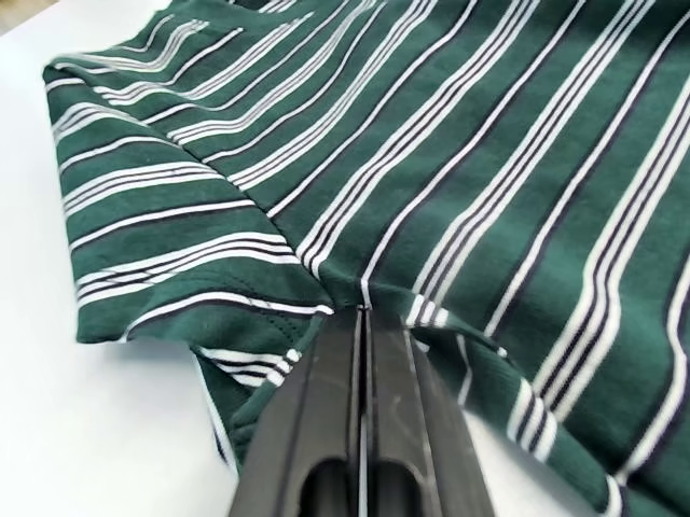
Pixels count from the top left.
Input: Is it more than 19cm from the camera to the point at [258, 203]?
Output: Nope
Input: Is it more than 17cm from the camera to the point at [185, 180]?
Output: Nope
Input: Is it more than 7cm from the camera to the point at [548, 93]?
Output: Yep
Input: Is it more than 5cm from the camera to the point at [605, 273]?
Output: Yep
Input: Is it more than 8cm from the camera to the point at [622, 42]?
Output: Yep
Input: Is it more than 20cm from the camera to the point at [299, 120]?
Output: Nope
